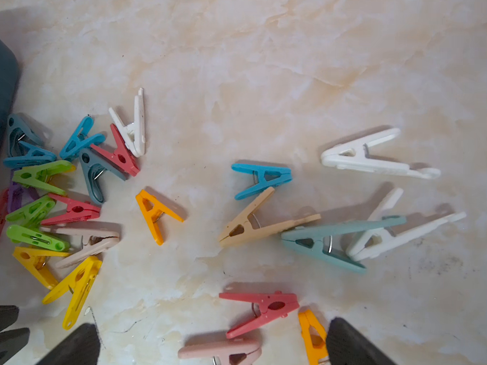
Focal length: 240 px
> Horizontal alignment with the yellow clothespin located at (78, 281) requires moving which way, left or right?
left
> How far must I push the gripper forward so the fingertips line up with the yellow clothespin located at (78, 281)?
9.4 cm
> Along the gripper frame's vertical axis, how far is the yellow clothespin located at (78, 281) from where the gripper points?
down 6.3 cm
